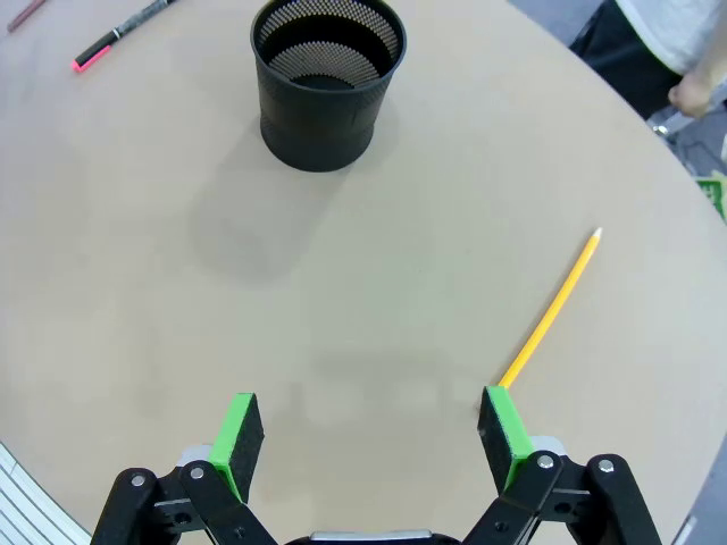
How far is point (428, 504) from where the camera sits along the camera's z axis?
0.843ft

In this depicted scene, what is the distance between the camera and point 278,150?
26.5 cm

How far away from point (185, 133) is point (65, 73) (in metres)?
0.15

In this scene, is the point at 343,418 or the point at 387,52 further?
the point at 343,418

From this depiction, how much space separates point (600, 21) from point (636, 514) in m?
0.89

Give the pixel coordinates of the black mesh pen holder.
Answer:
(327, 85)

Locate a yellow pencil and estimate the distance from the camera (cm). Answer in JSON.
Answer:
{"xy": [551, 310], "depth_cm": 28.5}

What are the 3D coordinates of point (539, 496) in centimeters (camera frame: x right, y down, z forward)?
(4.1, 5.0, 8.2)

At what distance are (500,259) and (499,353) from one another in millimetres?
68

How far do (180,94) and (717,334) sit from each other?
21.96 inches

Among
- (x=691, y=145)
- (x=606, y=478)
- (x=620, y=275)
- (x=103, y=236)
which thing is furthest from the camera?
(x=691, y=145)

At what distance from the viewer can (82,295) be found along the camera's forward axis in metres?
0.24

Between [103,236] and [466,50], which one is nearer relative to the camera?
[103,236]

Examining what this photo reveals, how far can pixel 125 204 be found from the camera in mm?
255

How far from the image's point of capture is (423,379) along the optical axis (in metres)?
0.27

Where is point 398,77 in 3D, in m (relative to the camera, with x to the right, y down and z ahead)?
(0.027, -0.163, 0.302)

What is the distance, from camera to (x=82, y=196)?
0.25 metres

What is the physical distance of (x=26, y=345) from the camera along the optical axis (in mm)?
228

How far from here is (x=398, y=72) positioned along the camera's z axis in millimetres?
303
